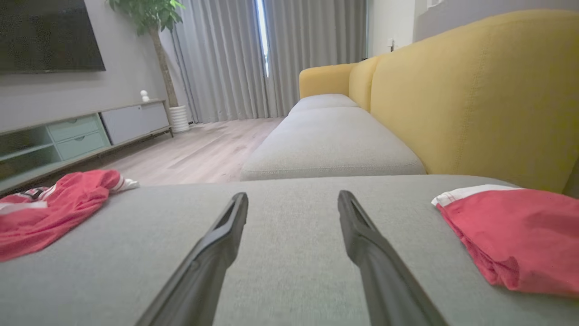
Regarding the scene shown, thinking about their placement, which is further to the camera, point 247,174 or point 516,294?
point 247,174

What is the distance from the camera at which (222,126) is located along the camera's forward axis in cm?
342.4

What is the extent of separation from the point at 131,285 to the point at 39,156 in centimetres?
232.3

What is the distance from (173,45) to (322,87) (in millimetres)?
2618

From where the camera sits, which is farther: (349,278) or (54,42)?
(54,42)

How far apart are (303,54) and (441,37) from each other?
3068mm

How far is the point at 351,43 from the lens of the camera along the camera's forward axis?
3.187m

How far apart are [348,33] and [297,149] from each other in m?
3.246

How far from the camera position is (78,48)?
2014 mm

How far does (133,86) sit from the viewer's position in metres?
2.755

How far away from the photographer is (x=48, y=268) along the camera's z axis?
0.283 m

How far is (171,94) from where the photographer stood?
123.11 inches

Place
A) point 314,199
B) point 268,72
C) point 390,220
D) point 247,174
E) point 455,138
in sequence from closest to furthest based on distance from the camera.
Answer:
point 390,220, point 314,199, point 455,138, point 247,174, point 268,72

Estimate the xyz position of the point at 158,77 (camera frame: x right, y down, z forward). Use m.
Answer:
(-1.907, -1.502, 3.182)

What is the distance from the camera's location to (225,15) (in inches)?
127.94

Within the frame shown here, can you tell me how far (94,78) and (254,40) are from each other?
2.136 meters

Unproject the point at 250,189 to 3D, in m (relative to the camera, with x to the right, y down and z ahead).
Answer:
(-0.078, 0.017, 0.447)

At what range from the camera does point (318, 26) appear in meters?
3.153

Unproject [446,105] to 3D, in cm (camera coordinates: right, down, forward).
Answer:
(40.1, -19.4, 56.1)

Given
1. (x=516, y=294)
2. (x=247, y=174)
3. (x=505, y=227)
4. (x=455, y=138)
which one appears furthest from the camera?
(x=247, y=174)

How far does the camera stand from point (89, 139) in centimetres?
191.9

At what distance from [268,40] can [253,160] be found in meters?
3.308

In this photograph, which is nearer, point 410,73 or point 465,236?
point 465,236
